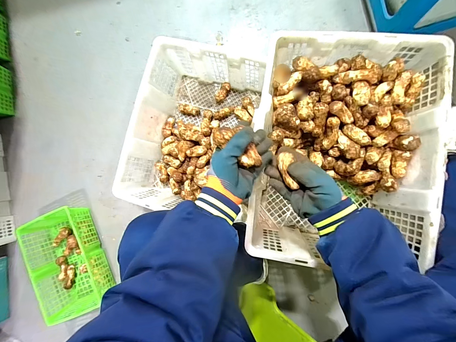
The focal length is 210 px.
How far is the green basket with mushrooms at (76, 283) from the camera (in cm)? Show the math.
Edge pixels: (48, 212), (84, 314)
True size ~ 39.3 cm
Apparent size = sqrt((84 - 48)**2 + (314 - 212)**2) = 108 px
Distance from the camera = focal length * true size / apparent size = 210 * 39.3 / 108 = 76.4 cm
